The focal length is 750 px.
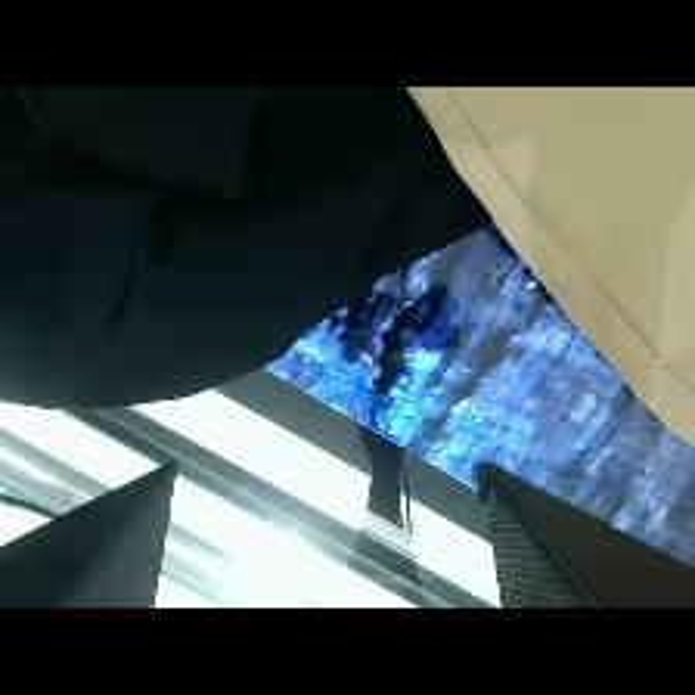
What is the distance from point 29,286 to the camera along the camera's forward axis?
11.04 inches

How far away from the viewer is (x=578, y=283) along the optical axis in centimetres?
34.1

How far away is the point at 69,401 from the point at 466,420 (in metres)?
0.19

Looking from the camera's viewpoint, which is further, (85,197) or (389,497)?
(389,497)

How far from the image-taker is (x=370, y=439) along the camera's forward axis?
383 mm

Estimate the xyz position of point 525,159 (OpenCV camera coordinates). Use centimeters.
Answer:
(8.7, -8.6, 31.9)

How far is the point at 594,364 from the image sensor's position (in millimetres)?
360

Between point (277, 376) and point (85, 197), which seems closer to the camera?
point (85, 197)

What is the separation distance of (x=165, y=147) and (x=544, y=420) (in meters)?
0.22

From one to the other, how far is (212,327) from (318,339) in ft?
0.26

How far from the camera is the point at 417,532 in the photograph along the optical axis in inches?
15.45

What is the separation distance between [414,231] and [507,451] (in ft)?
0.39

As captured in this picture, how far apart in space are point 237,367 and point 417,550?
0.15 m

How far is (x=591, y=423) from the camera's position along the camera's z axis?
0.36 meters

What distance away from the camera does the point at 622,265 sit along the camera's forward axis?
335mm

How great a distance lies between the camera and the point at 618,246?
333 millimetres

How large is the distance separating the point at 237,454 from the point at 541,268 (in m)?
0.18

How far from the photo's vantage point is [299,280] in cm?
31.1

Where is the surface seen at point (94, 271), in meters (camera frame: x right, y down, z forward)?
(-0.086, -0.033, 0.280)

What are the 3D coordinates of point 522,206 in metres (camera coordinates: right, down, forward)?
(0.088, -0.068, 0.328)
